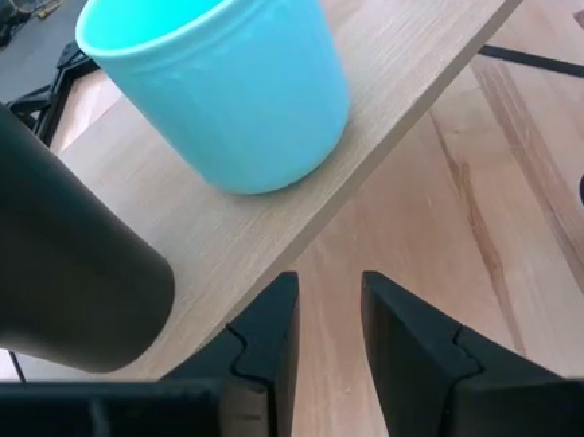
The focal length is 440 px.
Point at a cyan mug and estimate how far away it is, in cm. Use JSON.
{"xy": [209, 43], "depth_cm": 12.9}
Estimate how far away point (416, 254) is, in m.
0.32
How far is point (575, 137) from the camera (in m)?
0.32
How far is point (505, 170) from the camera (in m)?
0.33
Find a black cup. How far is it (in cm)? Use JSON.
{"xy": [2, 262], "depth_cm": 12.8}
